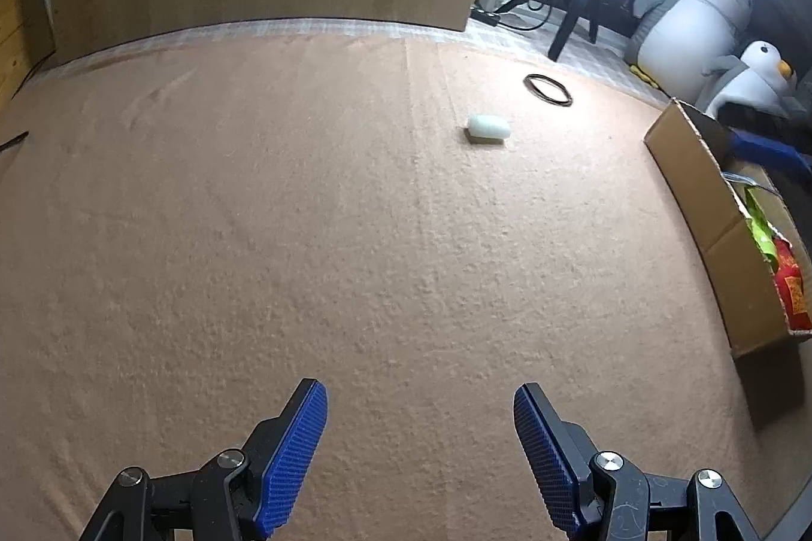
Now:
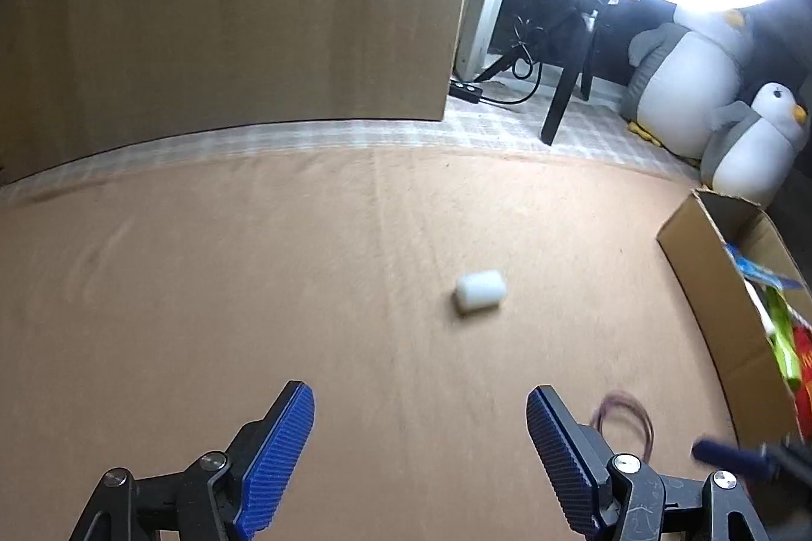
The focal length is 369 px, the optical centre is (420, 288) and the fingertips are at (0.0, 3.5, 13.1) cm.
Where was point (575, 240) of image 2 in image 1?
[569, 120]
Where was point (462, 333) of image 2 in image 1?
[472, 152]
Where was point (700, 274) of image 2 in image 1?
[682, 170]
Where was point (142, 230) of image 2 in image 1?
[203, 77]
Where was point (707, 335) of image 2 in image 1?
[688, 218]
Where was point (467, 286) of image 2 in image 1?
[477, 119]
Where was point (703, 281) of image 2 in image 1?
[685, 175]
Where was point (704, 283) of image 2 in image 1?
[685, 177]
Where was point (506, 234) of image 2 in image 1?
[512, 104]
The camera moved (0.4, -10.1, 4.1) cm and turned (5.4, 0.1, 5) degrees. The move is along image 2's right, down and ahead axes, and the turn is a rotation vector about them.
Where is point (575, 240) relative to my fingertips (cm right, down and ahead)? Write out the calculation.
Same point in image 1: (569, 120)
Lens distortion: too large to triangulate
Depth ≈ 27.3 cm
Right of the camera ≈ 12.3 cm
Down from the camera ≈ -3.8 cm
Offset = (right, down, depth) - fingertips = (12.3, -3.8, 27.3) - (0.0, 3.5, 13.1) = (12.3, -7.3, 14.2) cm
Between the fingers? no
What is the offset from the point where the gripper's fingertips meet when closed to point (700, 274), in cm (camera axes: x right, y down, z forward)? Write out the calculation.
Same point in image 1: (682, 170)
Lens distortion: too large to triangulate
Depth ≈ 24.5 cm
Right of the camera ≈ 23.6 cm
Down from the camera ≈ -1.2 cm
Offset = (right, down, depth) - fingertips = (23.6, -1.2, 24.5) - (0.0, 3.5, 13.1) = (23.6, -4.7, 11.4) cm
Between the fingers? no
